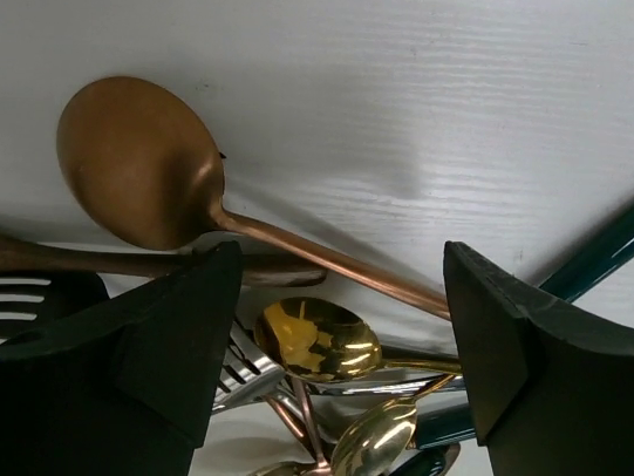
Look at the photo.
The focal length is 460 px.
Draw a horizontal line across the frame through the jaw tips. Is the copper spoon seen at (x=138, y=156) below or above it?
The copper spoon seen at (x=138, y=156) appears above the jaw tips in the frame.
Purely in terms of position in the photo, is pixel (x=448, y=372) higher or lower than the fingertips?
In the photo, pixel (x=448, y=372) appears lower than the fingertips.
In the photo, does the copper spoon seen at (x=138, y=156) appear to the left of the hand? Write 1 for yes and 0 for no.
1
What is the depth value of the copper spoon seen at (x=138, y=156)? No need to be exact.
0.12 m, roughly.
